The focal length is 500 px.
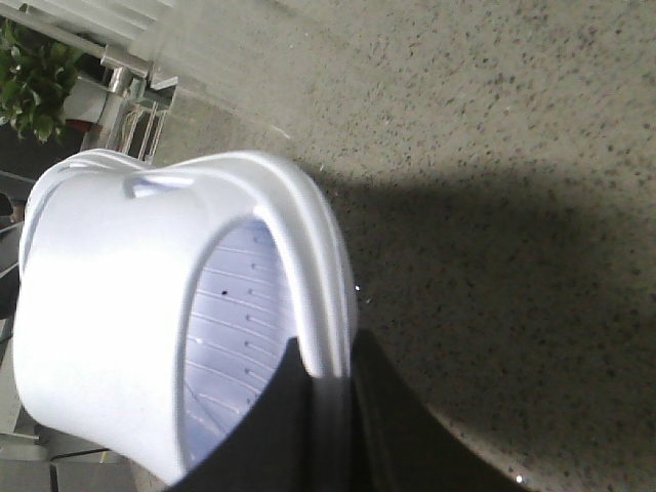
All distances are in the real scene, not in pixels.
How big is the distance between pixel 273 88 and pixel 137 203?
367 millimetres

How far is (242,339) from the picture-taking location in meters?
0.14

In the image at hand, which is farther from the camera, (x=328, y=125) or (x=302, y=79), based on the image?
(x=302, y=79)

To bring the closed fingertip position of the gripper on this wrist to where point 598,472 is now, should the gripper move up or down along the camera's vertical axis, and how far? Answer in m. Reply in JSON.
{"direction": "down", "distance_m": 0.042}

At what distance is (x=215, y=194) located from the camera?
0.410 feet

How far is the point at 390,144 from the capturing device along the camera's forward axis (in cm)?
29.5

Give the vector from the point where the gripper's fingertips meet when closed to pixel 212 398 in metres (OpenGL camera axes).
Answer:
(-0.037, -0.017, -0.035)

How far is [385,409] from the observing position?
0.08 metres

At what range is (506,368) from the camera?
0.632 ft

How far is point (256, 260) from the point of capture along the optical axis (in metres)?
0.14

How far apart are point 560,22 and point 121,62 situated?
3.200ft

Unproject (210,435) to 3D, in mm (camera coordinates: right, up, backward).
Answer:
(-36, -59, -150)

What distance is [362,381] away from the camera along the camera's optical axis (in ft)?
0.30

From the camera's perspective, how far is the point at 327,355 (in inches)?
3.81

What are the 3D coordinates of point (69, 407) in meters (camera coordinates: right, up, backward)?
(-0.068, -0.045, -0.131)

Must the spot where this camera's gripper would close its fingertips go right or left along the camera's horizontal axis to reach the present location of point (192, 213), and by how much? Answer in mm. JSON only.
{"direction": "left", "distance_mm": 35}

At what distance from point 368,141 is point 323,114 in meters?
0.07

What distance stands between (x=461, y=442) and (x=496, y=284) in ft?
0.48

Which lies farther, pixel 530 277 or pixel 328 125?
pixel 328 125

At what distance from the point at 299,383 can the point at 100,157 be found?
17.0cm

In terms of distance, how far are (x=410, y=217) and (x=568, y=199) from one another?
3.36 inches

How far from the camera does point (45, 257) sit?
5.35 inches

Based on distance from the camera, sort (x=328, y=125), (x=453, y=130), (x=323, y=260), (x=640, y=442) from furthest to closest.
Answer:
(x=328, y=125)
(x=453, y=130)
(x=640, y=442)
(x=323, y=260)

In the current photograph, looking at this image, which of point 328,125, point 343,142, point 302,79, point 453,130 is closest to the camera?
point 453,130

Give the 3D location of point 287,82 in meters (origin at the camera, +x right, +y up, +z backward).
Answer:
(-0.040, 0.136, -0.448)

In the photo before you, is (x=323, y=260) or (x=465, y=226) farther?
(x=465, y=226)

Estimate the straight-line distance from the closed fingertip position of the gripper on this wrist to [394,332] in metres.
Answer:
0.13
